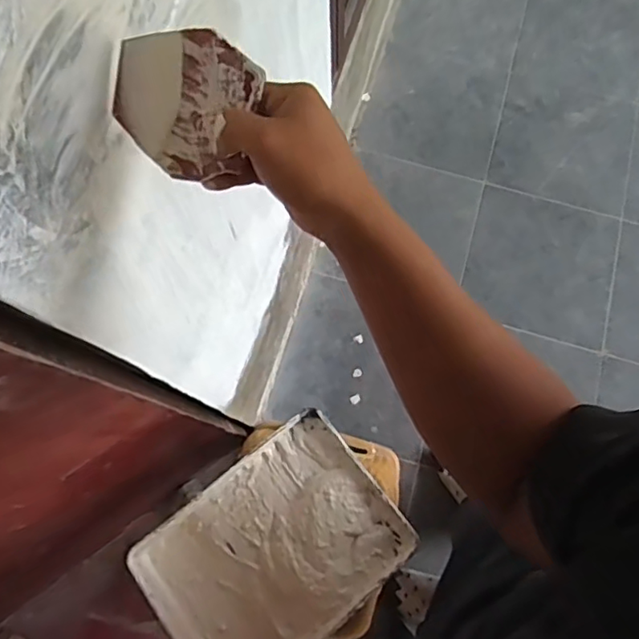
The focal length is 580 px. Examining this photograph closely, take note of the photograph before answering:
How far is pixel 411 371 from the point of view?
0.403m

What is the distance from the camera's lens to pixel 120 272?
0.514 metres

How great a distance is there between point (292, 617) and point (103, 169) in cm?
72.8

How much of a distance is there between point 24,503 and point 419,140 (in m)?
1.271

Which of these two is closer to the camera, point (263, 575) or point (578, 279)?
point (263, 575)

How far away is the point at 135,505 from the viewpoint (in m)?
1.291

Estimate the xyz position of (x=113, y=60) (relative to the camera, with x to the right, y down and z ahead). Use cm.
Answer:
(-14.1, -17.9, 39.2)

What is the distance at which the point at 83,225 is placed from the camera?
0.429m

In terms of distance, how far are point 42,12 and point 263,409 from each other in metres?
1.182

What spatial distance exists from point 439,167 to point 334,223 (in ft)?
4.308

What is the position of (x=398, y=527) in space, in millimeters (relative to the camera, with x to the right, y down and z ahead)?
(124, 315, 910)

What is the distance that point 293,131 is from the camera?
0.349 meters

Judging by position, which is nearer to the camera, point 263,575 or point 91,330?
point 91,330

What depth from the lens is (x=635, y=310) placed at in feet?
4.706

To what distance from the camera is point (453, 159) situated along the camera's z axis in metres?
1.561

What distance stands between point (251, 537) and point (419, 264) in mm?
693

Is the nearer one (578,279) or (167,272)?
(167,272)

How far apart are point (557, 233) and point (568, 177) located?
198 millimetres

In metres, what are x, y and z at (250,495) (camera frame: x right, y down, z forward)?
(-0.107, 0.275, 0.946)

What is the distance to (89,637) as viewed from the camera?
1332 millimetres

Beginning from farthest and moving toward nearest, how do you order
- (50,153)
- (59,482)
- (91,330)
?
(59,482) → (91,330) → (50,153)

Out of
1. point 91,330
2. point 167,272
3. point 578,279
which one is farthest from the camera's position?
point 578,279

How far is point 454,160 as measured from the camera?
1.562 meters
